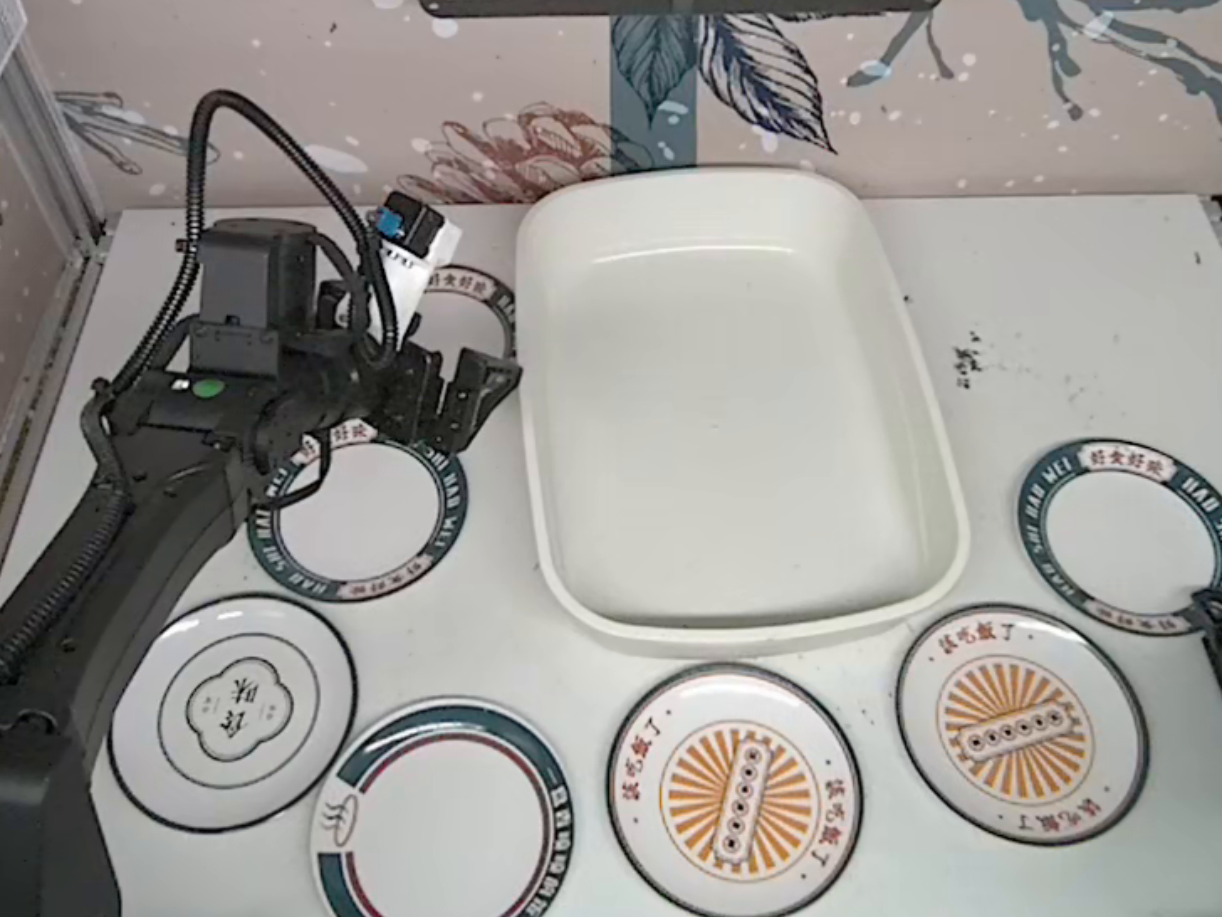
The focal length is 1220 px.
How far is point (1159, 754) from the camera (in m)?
0.884
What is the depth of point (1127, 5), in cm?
110.3
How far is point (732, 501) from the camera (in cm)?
101.1
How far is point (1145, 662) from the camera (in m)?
0.931
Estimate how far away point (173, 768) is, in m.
0.880
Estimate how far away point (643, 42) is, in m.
1.134
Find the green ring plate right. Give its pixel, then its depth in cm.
(1130, 536), 99.3 cm
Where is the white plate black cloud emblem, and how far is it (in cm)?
(230, 712), 90.5 cm
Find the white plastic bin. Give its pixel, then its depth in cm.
(736, 430), 105.9 cm
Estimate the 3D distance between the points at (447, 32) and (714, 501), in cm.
49.2
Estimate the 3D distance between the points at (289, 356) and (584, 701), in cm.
37.2
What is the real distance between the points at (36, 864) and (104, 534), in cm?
14.3
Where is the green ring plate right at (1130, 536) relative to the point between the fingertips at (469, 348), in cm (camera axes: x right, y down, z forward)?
52.3, 15.6, 13.8
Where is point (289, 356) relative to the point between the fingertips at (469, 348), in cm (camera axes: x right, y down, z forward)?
-8.7, 0.1, -15.2
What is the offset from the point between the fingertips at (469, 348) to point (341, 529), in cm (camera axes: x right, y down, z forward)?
-12.0, 15.2, 14.5
